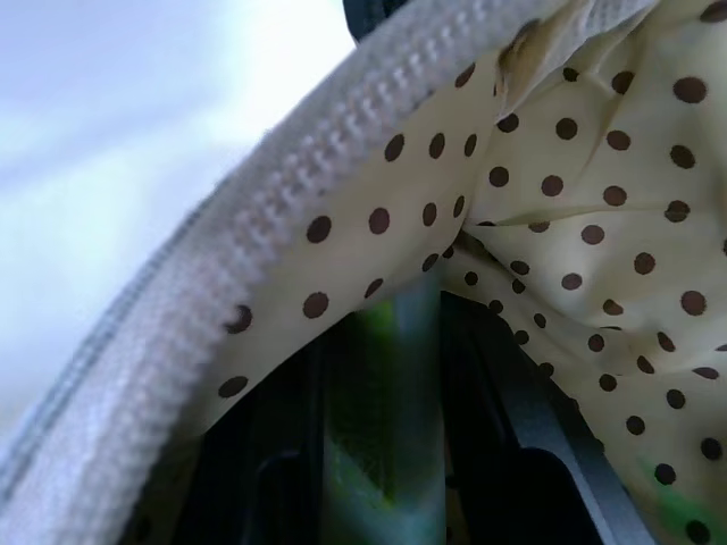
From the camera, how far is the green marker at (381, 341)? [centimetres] 7.2 centimetres
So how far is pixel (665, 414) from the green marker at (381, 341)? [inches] 2.0 inches
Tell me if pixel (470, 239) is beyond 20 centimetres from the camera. no
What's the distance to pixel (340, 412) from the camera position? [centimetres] 7.4 centimetres
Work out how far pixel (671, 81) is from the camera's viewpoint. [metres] 0.067 metres
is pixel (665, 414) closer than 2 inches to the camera no
